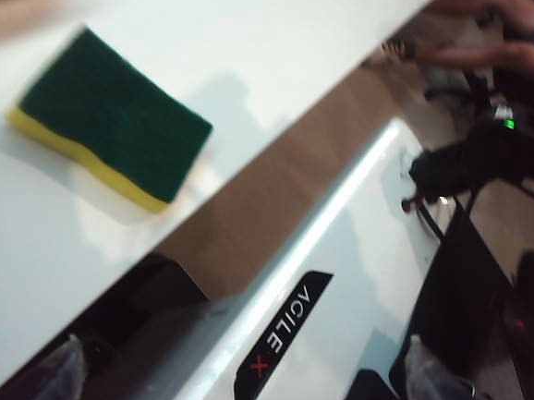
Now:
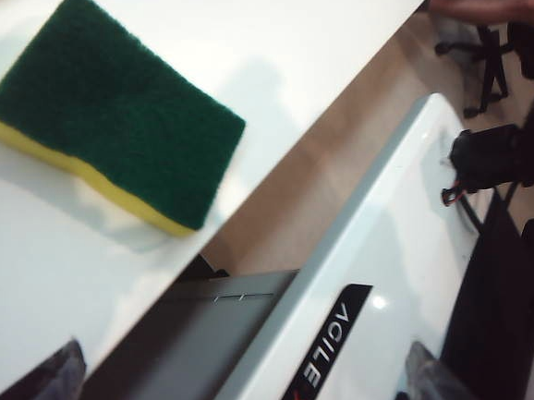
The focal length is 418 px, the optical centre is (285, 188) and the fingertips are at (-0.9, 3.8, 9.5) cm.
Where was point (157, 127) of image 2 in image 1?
[141, 126]
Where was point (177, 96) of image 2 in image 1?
[158, 104]
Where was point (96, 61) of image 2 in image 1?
[98, 78]
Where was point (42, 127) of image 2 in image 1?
[55, 119]
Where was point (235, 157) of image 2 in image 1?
[204, 152]
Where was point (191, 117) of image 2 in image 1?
[168, 120]
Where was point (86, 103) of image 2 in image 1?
[89, 106]
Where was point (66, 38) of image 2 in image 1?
[77, 61]
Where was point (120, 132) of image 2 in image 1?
[113, 128]
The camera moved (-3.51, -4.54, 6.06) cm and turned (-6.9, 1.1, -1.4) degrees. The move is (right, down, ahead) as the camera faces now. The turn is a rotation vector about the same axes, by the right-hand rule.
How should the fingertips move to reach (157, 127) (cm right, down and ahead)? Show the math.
Same point in image 1: (141, 126)
Lens distortion: small
Corrected for the turn = (141, 126) rotated by (6.9, -1.1, 1.4) degrees = (130, 69)
Parallax in y = 69 − 127 = -58 px
Pixels from centre = 69 − 188 = -119 px
Depth = (focal length × move down − pixels from centre × move ahead) ÷ parallax = (418 × (-4.54) − (-119) × 6.06) ÷ (-58) = (-1897.72 − (-721.14)) ÷ (-58) = -1176.58 ÷ (-58) = 20.3 cm
Right of the camera = (x − centre x) × depth ÷ focal length = (157 − 285) × 20.3 ÷ 418 = -6.2 cm
Down from the camera = (y − centre y) × depth ÷ focal length = (127 − 188) × 20.3 ÷ 418 = -3.0 cm
From the fingertips = (right, down, depth) − fingertips = (-6.2, -3.0, 20.3) − (-0.9, 3.8, 9.5) = (-5.3, -6.8, 10.8) cm
Between the fingers? no
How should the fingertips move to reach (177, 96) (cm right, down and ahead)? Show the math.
Same point in image 1: (158, 104)
Lens distortion: small
Corrected for the turn = (158, 104) rotated by (6.9, -1.1, 1.4) degrees = (148, 46)
Parallax in y = 46 − 96 = -50 px
Pixels from centre = 46 − 188 = -142 px
Depth = (focal length × move down − pixels from centre × move ahead) ÷ parallax = (418 × (-4.54) − (-142) × 6.06) ÷ (-50) = (-1897.72 − (-860.52)) ÷ (-50) = -1037.2 ÷ (-50) = 20.7 cm
Right of the camera = (x − centre x) × depth ÷ focal length = (177 − 285) × 20.7 ÷ 418 = -5.3 cm
Down from the camera = (y − centre y) × depth ÷ focal length = (96 − 188) × 20.7 ÷ 418 = -4.6 cm
From the fingertips = (right, down, depth) − fingertips = (-5.3, -4.6, 20.7) − (-0.9, 3.8, 9.5) = (-4.4, -8.4, 11.2) cm
Between the fingers? no
